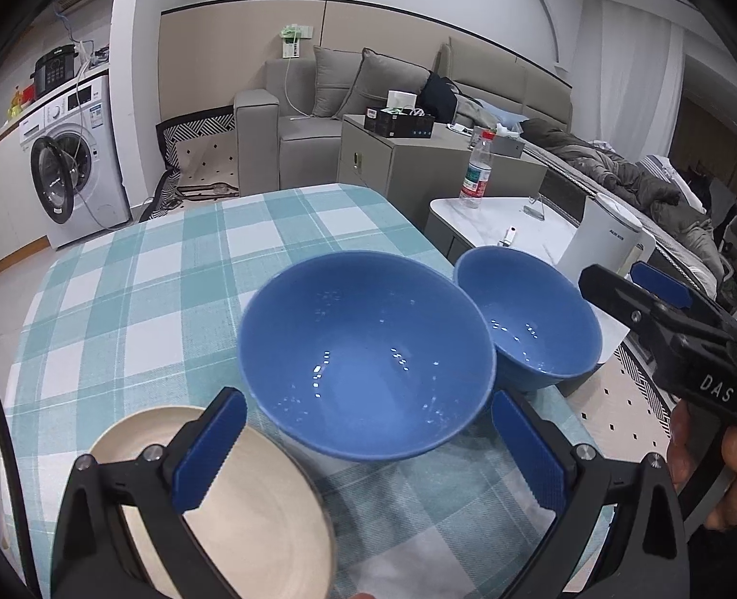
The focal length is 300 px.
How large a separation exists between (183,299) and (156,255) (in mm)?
125

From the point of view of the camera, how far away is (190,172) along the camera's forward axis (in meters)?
1.577

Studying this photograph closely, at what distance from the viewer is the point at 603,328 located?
1.599 feet

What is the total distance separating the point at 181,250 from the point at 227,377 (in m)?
0.235

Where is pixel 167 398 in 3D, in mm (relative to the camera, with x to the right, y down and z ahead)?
(-187, 91, 215)

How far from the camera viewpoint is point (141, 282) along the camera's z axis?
309 mm

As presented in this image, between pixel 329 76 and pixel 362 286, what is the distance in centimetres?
163.3

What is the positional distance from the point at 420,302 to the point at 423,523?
181 millimetres

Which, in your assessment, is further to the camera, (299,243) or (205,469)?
(299,243)

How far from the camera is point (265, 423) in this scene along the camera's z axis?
22.1 cm

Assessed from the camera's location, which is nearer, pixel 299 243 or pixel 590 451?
pixel 590 451

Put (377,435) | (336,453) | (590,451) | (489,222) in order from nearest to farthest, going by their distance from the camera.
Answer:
(590,451)
(336,453)
(377,435)
(489,222)

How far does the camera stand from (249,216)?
44.0cm

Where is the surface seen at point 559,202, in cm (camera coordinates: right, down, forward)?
(101.6, -52.1, 126.5)

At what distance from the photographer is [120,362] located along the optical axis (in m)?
0.226

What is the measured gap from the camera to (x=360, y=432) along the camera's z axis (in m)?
0.206

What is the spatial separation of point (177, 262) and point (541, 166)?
3.958ft

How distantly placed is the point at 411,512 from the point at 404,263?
202 mm

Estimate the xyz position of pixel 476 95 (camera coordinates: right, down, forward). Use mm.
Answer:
(833, -1594, 1770)

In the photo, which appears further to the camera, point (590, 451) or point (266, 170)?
point (266, 170)

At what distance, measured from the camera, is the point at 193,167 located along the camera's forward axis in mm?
1570

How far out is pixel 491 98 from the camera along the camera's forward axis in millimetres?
1834

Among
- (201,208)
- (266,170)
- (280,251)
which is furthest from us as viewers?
(266,170)
